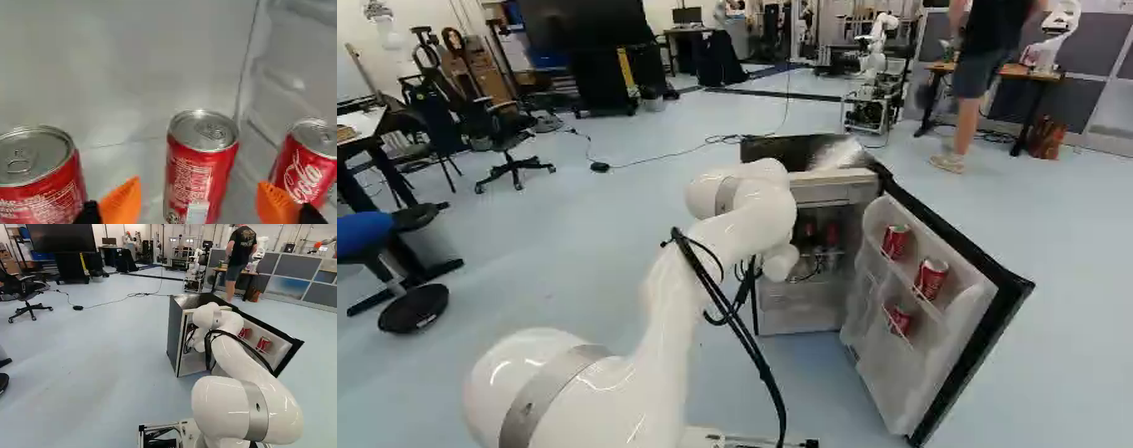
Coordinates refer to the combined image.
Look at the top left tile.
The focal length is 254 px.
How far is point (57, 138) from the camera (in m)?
0.166
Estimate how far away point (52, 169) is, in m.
0.146
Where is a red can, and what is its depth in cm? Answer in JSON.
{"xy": [200, 174], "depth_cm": 18.9}
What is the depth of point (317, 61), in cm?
26.9
